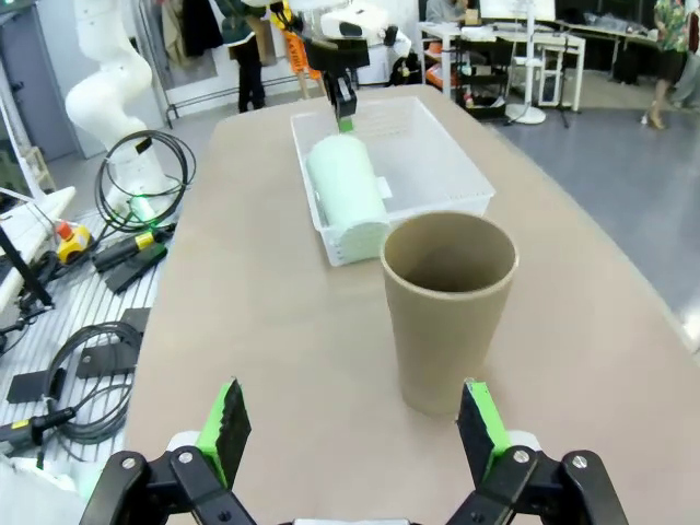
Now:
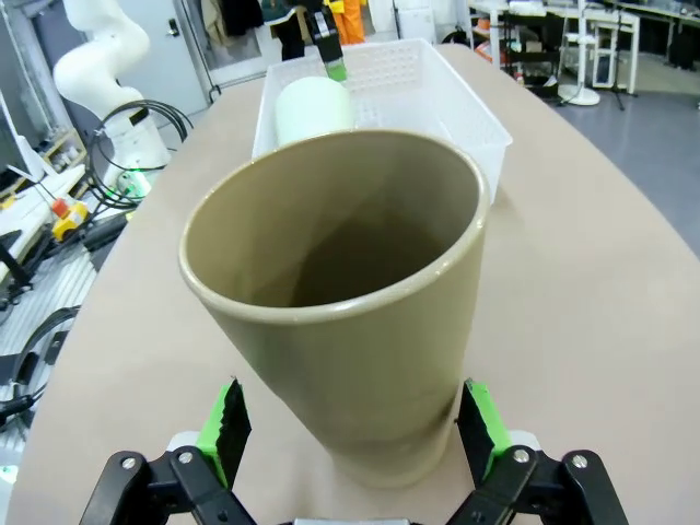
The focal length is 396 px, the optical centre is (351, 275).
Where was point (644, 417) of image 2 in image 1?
[589, 364]
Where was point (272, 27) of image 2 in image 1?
[231, 49]
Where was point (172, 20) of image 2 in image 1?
[132, 38]
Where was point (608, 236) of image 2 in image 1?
[558, 254]
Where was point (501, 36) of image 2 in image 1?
[452, 60]
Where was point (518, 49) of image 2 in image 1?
[469, 73]
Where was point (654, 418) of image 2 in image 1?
[596, 365]
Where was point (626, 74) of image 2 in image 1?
[570, 93]
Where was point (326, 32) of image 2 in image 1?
[348, 96]
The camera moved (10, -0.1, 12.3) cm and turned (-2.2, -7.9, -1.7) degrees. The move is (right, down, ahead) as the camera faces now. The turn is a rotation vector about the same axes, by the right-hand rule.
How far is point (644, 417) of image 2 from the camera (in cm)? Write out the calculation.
Match in image 1: (589, 364)
Lens distortion: too large to triangulate
Depth ~ 17.8 cm
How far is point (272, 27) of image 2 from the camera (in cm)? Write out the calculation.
Match in image 1: (231, 49)
Lens distortion: too large to triangulate
Depth ~ 291.7 cm
